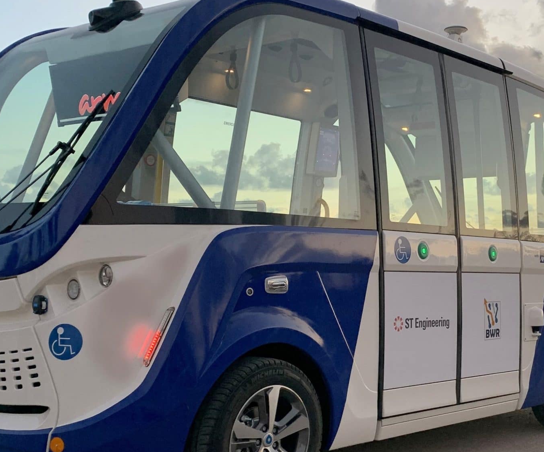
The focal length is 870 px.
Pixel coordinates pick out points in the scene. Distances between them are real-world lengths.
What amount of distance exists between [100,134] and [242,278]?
0.97 meters

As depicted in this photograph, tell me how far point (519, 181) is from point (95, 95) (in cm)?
352

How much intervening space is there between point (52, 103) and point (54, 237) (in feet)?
4.06

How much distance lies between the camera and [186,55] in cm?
427

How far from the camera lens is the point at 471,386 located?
19.1 feet

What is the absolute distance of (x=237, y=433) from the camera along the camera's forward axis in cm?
420

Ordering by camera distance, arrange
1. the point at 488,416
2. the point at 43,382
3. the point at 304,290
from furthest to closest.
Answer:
1. the point at 488,416
2. the point at 304,290
3. the point at 43,382

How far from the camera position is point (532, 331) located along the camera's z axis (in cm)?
651

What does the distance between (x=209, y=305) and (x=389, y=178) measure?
5.59 ft

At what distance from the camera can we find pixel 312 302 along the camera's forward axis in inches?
183

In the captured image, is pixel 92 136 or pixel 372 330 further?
pixel 372 330

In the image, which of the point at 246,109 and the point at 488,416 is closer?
the point at 246,109

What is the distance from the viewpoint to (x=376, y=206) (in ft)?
16.9

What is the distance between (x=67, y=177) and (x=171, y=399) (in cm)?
112

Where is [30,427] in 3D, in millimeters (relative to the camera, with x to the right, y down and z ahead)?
(-1080, 897, 3877)

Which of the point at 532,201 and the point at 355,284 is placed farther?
the point at 532,201

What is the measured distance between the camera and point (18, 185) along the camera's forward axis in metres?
4.32

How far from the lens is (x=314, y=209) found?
482 cm

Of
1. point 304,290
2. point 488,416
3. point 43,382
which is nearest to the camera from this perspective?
point 43,382

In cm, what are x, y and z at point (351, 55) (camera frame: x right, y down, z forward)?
(47, -101, 518)

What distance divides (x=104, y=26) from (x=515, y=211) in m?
3.33

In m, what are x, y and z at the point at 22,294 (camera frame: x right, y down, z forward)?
(-1.12, 0.31, 3.91)

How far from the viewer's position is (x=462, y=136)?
6.03 meters
